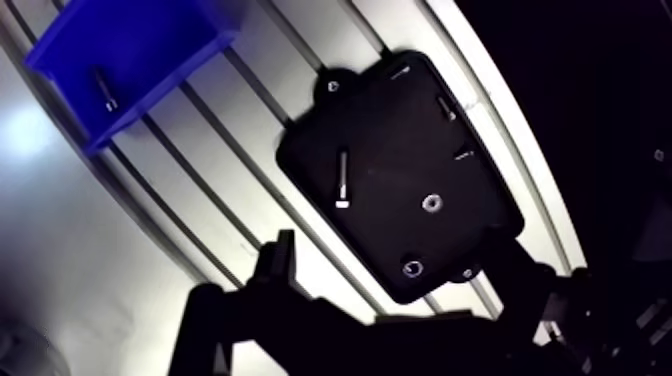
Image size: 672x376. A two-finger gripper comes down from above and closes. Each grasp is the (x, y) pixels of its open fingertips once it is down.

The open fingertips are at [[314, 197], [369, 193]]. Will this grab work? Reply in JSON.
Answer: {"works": false, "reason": "blocked"}

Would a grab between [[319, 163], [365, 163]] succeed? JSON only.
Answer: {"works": true}

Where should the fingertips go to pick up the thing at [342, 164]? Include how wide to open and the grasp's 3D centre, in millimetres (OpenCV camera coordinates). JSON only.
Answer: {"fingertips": [[324, 176], [360, 176]], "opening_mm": 31, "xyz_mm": [18, -13, 325]}

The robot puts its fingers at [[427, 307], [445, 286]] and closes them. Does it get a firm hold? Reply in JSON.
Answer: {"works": false, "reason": "misses"}

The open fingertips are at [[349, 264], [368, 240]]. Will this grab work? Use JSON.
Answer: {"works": true}

